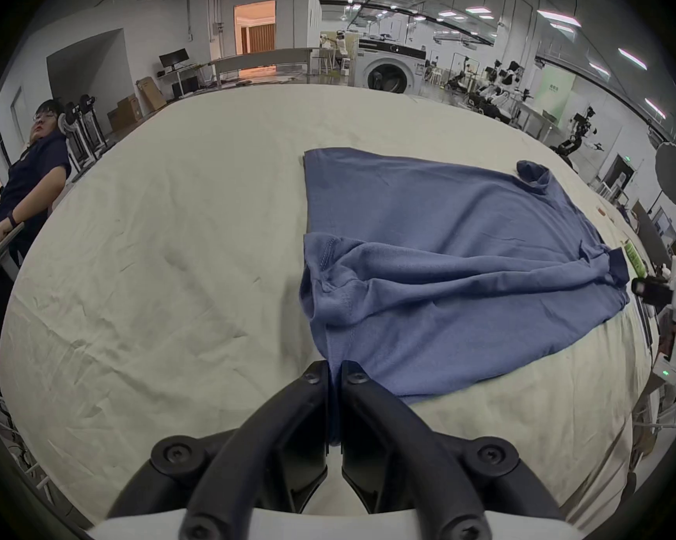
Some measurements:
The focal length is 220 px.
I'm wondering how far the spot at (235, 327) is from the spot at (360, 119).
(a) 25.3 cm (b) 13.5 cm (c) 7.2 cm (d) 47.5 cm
(d)
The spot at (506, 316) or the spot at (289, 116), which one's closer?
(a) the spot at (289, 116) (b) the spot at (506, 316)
(b)
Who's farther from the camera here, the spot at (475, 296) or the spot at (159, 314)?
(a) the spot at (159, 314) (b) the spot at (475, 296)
(b)
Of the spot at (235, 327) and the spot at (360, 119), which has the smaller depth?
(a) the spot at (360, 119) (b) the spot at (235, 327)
(b)
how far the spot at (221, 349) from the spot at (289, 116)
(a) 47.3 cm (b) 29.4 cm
(a)
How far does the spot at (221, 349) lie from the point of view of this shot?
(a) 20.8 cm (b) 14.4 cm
(b)
